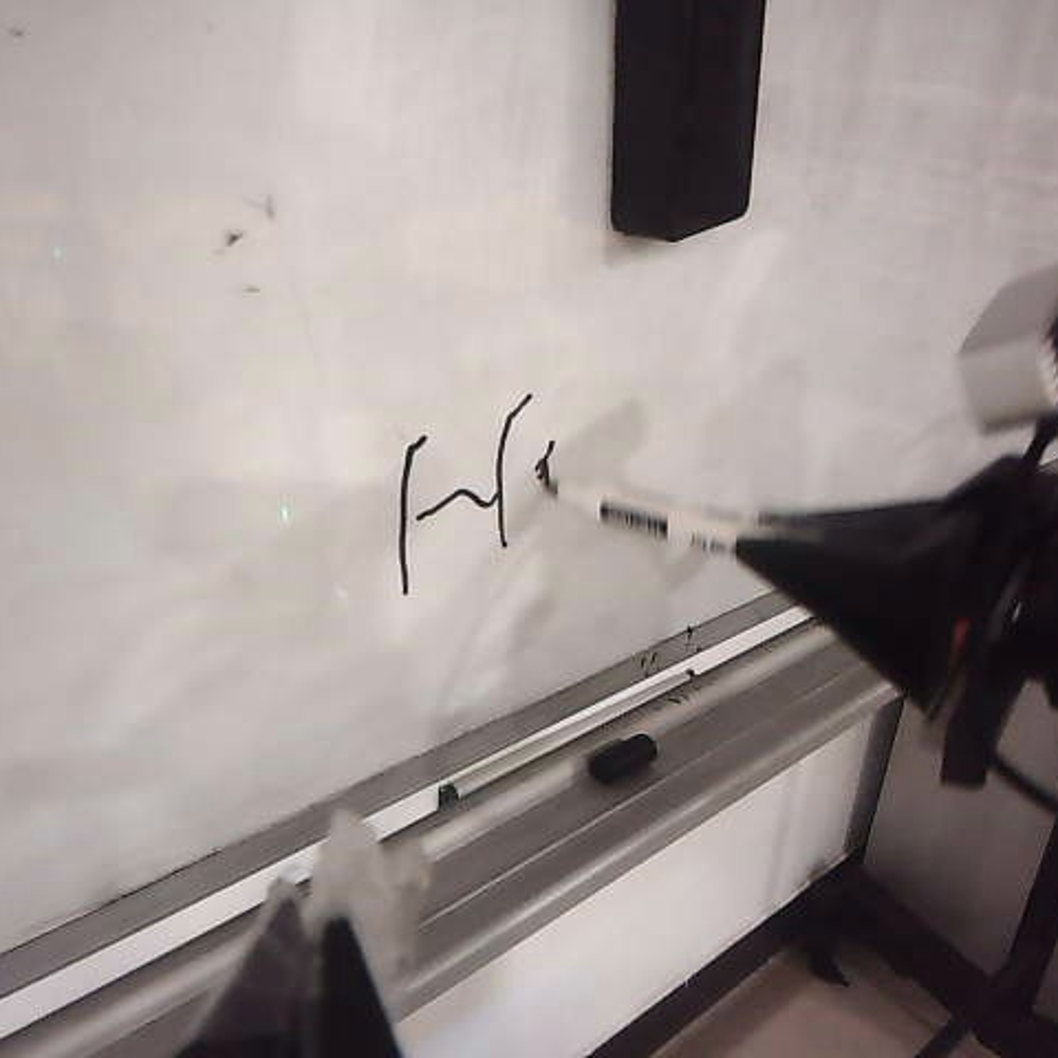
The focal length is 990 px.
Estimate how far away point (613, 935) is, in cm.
125.6
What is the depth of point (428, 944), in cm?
39.3
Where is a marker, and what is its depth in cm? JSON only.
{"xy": [651, 523], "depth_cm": 38.8}
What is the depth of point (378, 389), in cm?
34.2
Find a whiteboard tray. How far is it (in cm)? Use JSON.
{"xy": [717, 741], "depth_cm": 50.5}
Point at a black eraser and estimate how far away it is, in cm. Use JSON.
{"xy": [686, 111], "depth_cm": 34.7}
